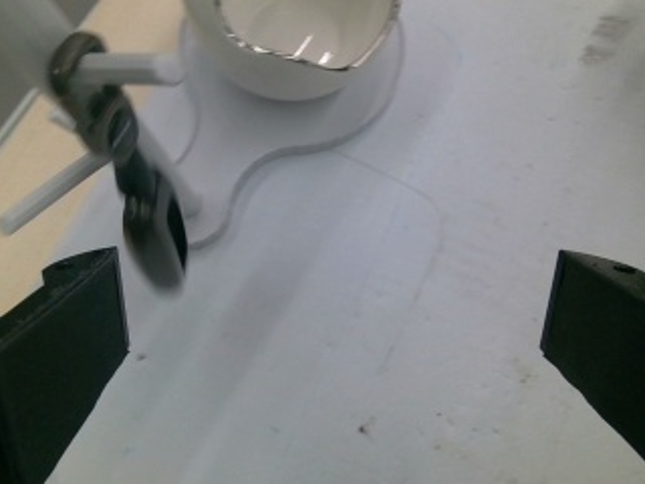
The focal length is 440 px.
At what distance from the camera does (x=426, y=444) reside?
0.290 metres

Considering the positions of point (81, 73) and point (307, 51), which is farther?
point (307, 51)

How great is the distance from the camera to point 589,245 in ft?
1.067

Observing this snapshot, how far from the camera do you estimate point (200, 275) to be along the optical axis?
0.977 ft

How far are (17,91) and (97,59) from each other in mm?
1094

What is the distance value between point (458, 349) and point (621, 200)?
0.166 metres

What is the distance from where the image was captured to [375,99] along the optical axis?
31.8 cm

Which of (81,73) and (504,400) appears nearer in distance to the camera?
(81,73)

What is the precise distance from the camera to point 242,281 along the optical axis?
299mm

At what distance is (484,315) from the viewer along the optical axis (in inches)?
12.18

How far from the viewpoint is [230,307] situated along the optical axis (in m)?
0.296

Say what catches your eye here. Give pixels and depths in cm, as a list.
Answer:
- watch [140, 190]: 16.9 cm

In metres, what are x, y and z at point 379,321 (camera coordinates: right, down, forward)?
(0.039, 0.054, 0.302)

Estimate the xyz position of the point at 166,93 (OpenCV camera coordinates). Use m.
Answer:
(-0.114, -0.108, 0.311)

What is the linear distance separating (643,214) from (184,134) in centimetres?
33.6

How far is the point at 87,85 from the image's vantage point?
4.76 inches

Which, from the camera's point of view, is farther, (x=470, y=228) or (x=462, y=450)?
(x=470, y=228)

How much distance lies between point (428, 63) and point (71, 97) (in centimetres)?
28.5
